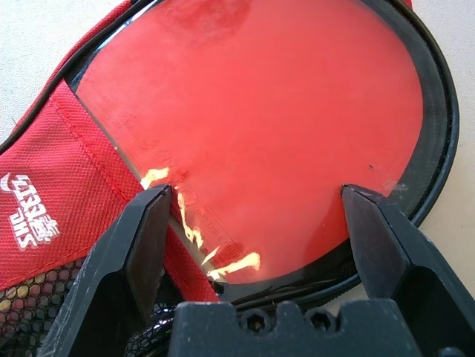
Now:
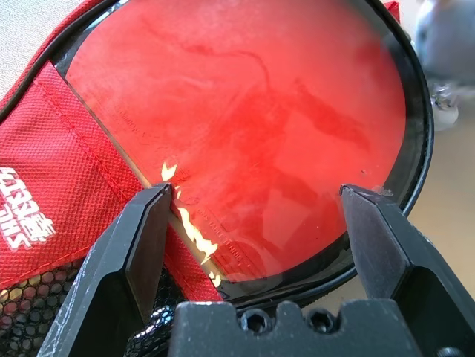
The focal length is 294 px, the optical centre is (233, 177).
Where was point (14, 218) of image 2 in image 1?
[24, 220]
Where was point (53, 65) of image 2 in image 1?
[66, 82]
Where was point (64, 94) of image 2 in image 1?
[74, 107]
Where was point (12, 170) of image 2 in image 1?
[26, 177]
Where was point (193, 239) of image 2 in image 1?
[192, 240]
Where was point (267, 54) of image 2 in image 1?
[268, 52]
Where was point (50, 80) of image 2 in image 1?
[63, 96]
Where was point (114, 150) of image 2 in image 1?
[116, 155]
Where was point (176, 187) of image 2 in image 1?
[175, 188]
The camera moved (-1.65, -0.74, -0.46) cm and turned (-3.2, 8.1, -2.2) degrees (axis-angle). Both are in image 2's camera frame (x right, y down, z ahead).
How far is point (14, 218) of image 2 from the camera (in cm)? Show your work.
Same point in image 1: (24, 220)
Lens distortion: small
Without the rotation = (24, 220) rotated by (3.2, -8.1, 2.2) degrees = (-46, 198)
Disparity in x = -46 − 14 = -60 px
Pixels from centre = -46 − 233 = -279 px
Depth = (focal length × move right − pixels from centre × move ahead) / disparity = (294 × (-1.65) − (-279) × (-0.46)) / (-60) = (-485.1 − 128.34) / (-60) = -613.44 / (-60) = 10.2 cm
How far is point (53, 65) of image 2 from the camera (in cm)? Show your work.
Same point in image 1: (66, 82)
Lens distortion: small
Without the rotation = (66, 82) rotated by (3.2, -8.1, 2.2) degrees = (6, 45)
Disparity in x = 6 − 53 = -47 px
Pixels from centre = 6 − 233 = -227 px
Depth = (focal length × move right − pixels from centre × move ahead) / disparity = (294 × (-1.65) − (-227) × (-0.46)) / (-47) = (-485.1 − 104.42) / (-47) = -589.52 / (-47) = 12.5 cm
